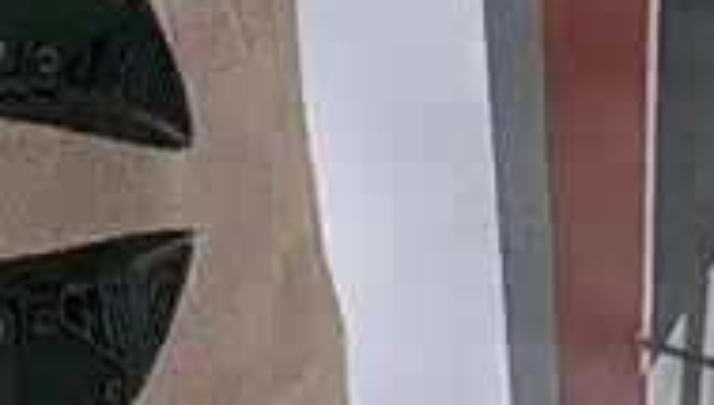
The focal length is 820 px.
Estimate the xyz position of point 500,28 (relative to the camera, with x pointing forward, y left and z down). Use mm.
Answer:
(2047, -369, -443)

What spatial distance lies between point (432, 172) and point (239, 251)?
14.4 cm

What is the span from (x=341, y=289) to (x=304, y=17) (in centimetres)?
13.9

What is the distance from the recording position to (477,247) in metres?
0.518

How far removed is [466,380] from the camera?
21.32 inches

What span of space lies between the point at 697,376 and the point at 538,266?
8.688ft

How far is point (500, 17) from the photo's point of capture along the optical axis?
6.682 feet

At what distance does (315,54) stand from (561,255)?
7.837 feet

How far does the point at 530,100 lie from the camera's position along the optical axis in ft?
7.434

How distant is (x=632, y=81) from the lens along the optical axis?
113.24 inches

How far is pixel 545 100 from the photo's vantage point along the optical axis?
2.339 m

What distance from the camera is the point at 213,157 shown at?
0.336 m

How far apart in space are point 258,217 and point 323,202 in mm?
44

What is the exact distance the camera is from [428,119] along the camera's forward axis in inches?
17.62

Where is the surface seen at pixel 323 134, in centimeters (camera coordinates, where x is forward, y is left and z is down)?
(38.5, 1.4, -3.2)

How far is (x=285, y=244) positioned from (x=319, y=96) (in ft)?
0.225

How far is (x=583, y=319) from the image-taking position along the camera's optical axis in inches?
115.56

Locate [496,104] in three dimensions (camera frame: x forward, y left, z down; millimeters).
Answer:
(2108, -369, -257)
